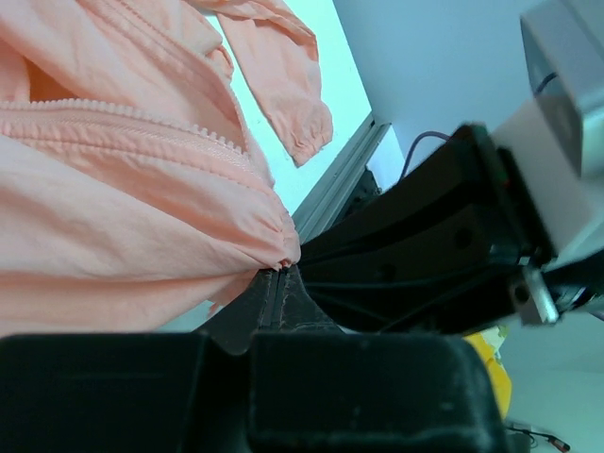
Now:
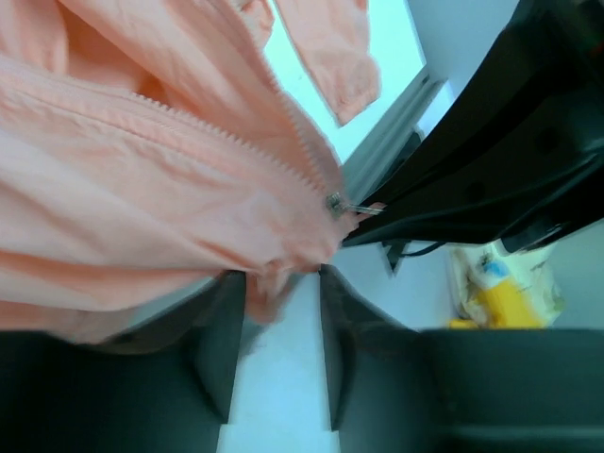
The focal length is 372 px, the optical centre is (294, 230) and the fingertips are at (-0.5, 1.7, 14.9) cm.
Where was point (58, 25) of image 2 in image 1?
[21, 73]
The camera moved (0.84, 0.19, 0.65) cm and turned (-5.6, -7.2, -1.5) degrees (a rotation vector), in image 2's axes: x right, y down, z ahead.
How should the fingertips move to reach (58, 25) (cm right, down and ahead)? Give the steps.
In image 1: (21, 73)
Lens distortion: small
With the camera's turn undone = (21, 73) rotated by (5.6, 7.2, 1.5) degrees = (81, 36)
Parallax in x = 81 - 58 = 23 px
Pixels from centre = 81 - 294 = -213 px
Depth = (focal length · move right - pixels from centre · move ahead) / parallax = (372 · 0.84 - (-213) · 0.65) / 23 = (312.48 - (-138.45)) / 23 = 450.93 / 23 = 19.6 cm
Right of the camera ≈ -12.7 cm
Down from the camera ≈ -11.0 cm
From the fingertips = (right, down, depth) - fingertips = (-12.7, -11.0, 19.6) - (-0.5, 1.7, 14.9) = (-12.2, -12.7, 4.7) cm
Between the fingers? no
